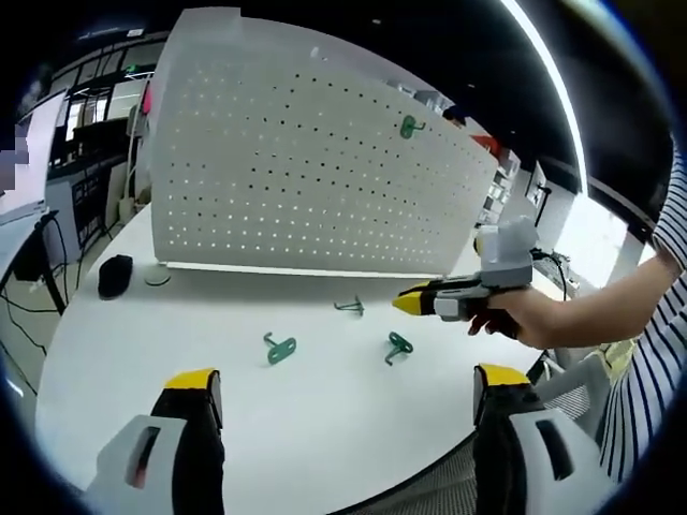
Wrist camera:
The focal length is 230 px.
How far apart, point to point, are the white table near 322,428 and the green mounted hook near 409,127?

Around 457 millimetres.

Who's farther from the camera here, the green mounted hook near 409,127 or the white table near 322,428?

the green mounted hook

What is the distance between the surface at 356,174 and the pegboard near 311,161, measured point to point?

They're about 81 millimetres apart.

